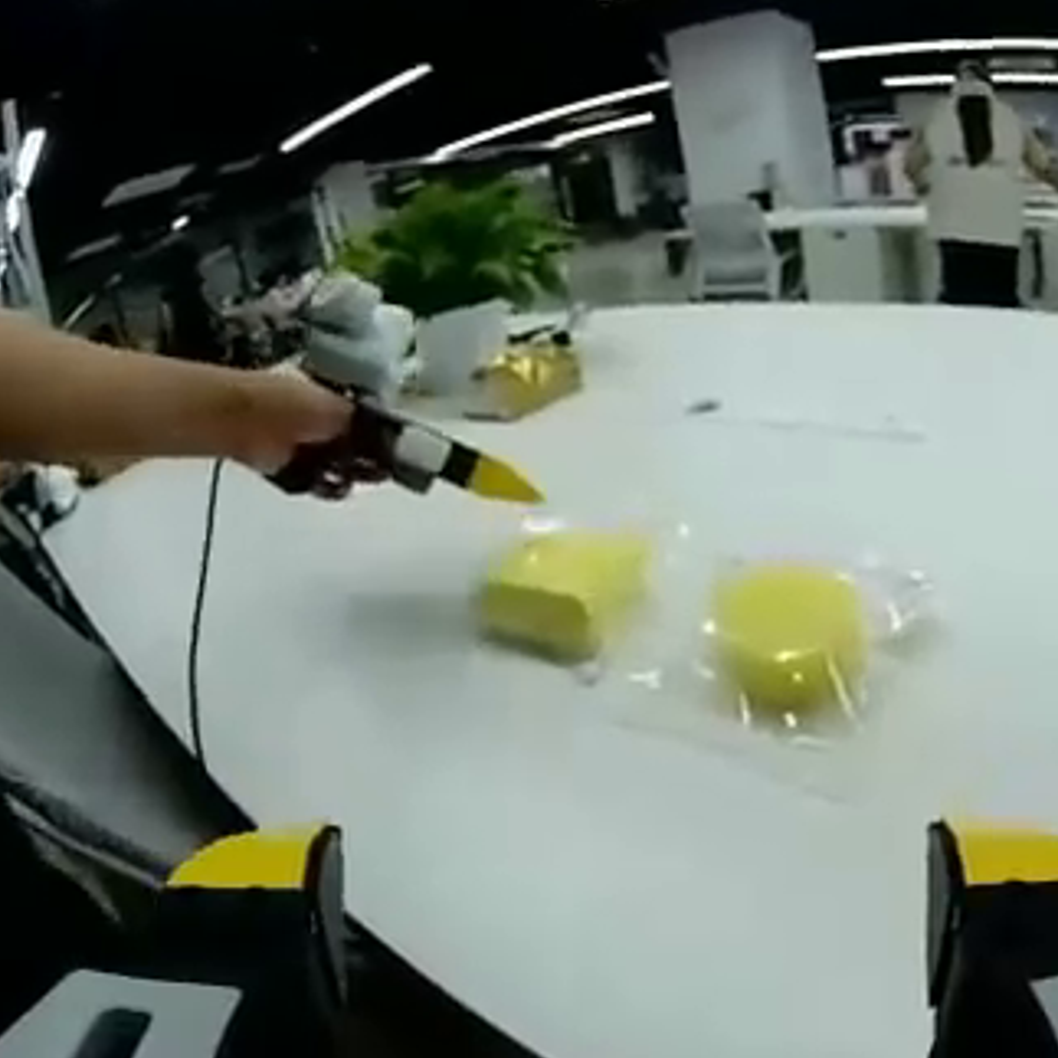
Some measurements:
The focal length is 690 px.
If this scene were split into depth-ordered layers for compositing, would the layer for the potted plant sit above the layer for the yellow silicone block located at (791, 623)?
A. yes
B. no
B
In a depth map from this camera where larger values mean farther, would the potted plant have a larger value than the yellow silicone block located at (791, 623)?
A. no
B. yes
B
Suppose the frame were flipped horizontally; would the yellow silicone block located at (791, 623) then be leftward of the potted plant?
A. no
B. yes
B
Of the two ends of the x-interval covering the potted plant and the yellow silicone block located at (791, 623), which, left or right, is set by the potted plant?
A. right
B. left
B
